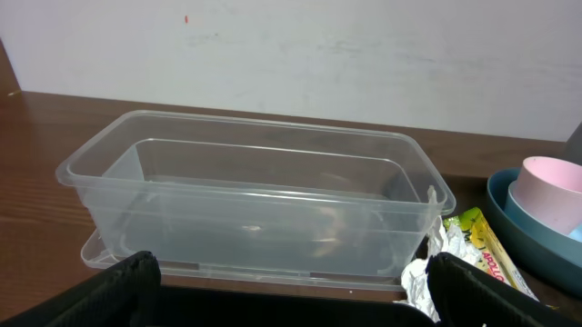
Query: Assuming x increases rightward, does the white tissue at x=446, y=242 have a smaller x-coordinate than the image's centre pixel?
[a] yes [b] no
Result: b
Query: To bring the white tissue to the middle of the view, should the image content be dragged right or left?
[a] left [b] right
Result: a
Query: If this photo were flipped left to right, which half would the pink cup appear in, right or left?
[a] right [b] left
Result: b
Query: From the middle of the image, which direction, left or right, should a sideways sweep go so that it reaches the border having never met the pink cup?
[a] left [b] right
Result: a
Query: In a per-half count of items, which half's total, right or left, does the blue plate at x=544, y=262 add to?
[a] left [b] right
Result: b
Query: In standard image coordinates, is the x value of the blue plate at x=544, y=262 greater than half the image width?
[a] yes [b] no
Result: a
